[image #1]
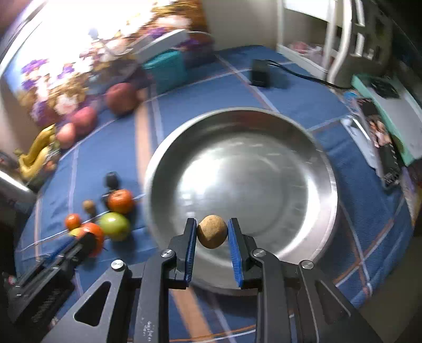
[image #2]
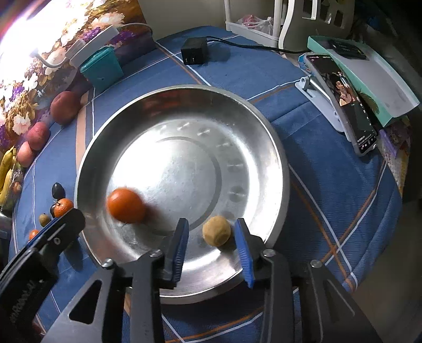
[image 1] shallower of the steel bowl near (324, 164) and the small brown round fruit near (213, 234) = small brown round fruit
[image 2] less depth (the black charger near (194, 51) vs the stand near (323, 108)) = stand
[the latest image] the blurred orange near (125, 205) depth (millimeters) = 139
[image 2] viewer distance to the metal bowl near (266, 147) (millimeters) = 147
